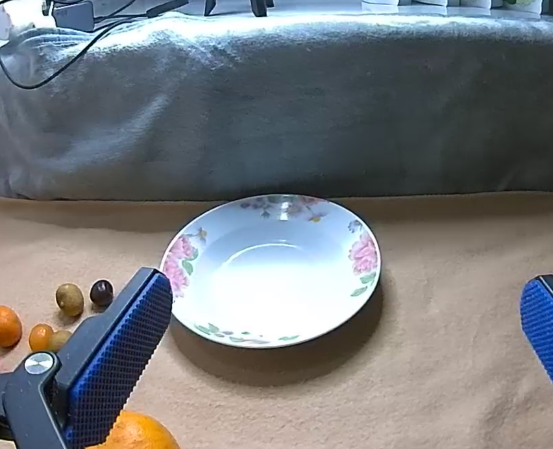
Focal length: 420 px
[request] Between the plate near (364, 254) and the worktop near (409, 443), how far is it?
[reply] Around 15.7 centimetres.
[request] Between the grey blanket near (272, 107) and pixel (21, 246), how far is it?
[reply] Around 32.8 centimetres.
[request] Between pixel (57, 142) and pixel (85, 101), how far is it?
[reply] Around 6.1 centimetres.
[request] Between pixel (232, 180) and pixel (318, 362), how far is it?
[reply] Around 19.9 centimetres.
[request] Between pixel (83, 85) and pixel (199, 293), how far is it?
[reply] Around 23.8 centimetres.
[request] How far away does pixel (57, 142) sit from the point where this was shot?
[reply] Around 41.2 centimetres.
